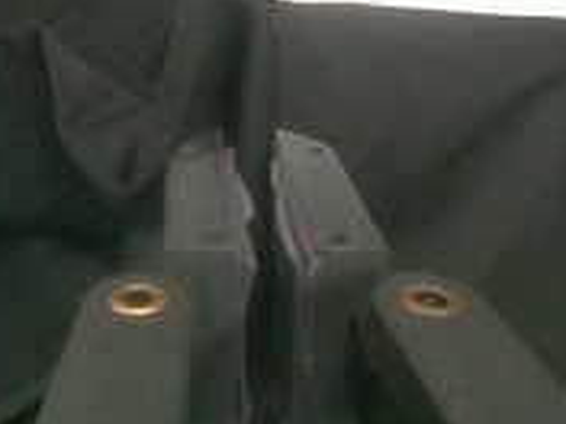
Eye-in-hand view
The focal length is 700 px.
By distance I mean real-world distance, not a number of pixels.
how far away is the point at [506, 69] from the point at [332, 409]
=> approx. 21 centimetres
how far away is the point at [316, 399] from the point at [541, 81]
=> approx. 22 centimetres
how far away is the point at [326, 354] from the point at [4, 271]
=> approx. 10 centimetres
At what distance from the camera does the point at [541, 81] appear?
=> approx. 27 centimetres
Please tell me the depth of the point at [506, 69] as seen from the camera.
=> approx. 27 centimetres
From the camera's viewpoint, is the point at [332, 409] closer in than the point at [4, 271]?
=> yes
